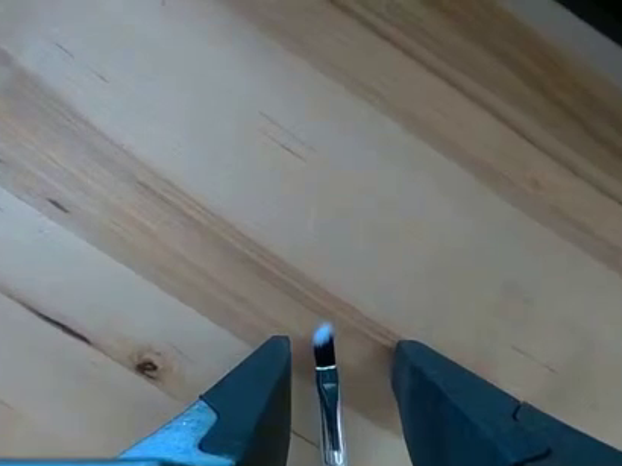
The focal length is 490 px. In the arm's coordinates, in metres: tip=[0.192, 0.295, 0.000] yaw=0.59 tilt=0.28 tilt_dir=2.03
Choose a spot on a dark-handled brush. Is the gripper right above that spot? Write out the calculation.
Dark-handled brush: at (329, 433)
Where the gripper would land: (354, 364)
Error right in the picture ≈ -0.006 m
Error up in the picture ≈ -0.014 m
Picture right, in the arm's axes = (cos(yaw), sin(yaw)) = (cos(0.59), sin(0.59)) = (0.831, 0.556)
Picture up, in the arm's axes = (-sin(yaw), cos(yaw)) = (-0.556, 0.831)
Move = error right × picture right + error up × picture up = -0.006 × (0.831, 0.556) + (-0.014) × (-0.556, 0.831) = (0.003, -0.015) m
New position = tip + move = (0.192, 0.295) + (0.003, -0.015) = (0.195, 0.280) m
Length of the move = √(0.003² + (-0.015)²) = 0.015 m
Lined up (within 0.02 m)? 0.015 < 0.02, so yes
